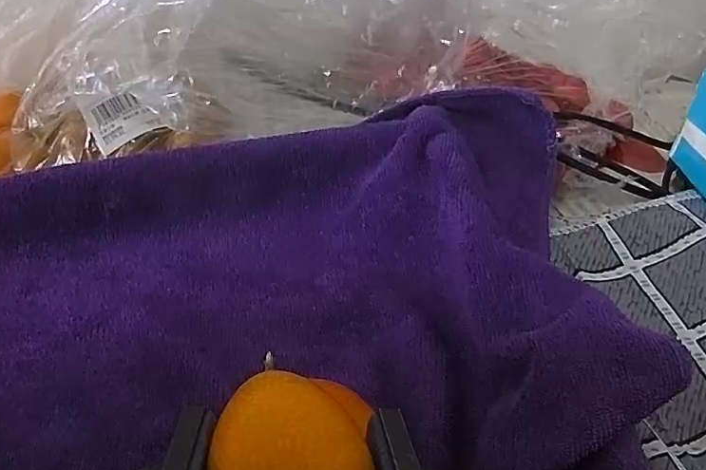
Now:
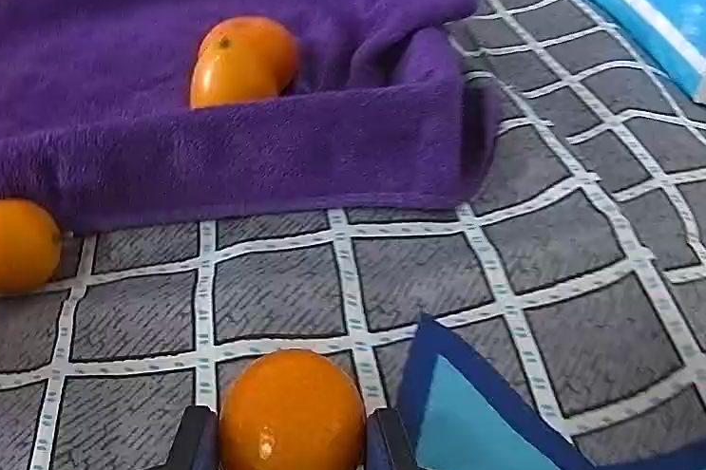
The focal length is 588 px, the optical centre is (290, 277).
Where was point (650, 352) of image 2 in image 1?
out of view
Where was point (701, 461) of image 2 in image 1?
out of view
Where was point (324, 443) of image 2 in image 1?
moved
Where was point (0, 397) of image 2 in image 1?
out of view
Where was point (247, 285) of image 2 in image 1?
out of view
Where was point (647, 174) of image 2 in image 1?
out of view
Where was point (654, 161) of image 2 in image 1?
out of view
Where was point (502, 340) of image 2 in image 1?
out of view
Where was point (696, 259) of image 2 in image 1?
out of view
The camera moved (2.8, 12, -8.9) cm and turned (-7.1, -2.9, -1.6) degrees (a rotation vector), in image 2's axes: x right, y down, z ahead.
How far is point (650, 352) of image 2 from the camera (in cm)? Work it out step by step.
In image 1: out of view, so can't triangulate
Depth by eye ≈ 13.3 cm
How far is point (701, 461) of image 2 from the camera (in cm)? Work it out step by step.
In image 1: out of view, so can't triangulate
Depth by eye ≈ 11.1 cm
